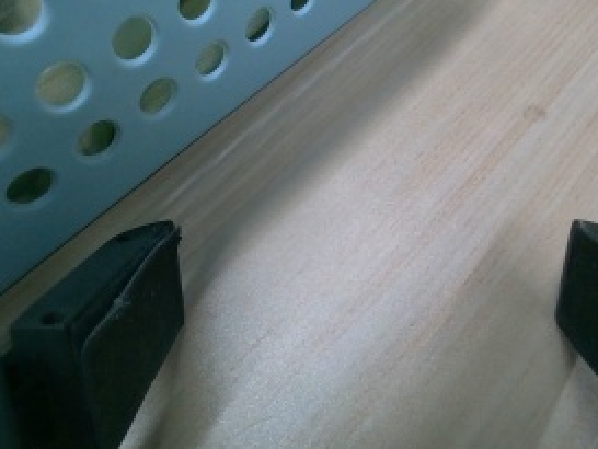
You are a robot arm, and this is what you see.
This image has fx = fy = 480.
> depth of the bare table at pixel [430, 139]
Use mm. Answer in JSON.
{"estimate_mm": 122}
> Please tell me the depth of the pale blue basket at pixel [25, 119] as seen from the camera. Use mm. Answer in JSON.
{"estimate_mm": 82}
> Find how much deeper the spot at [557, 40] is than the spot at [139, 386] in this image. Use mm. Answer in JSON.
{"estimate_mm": 63}
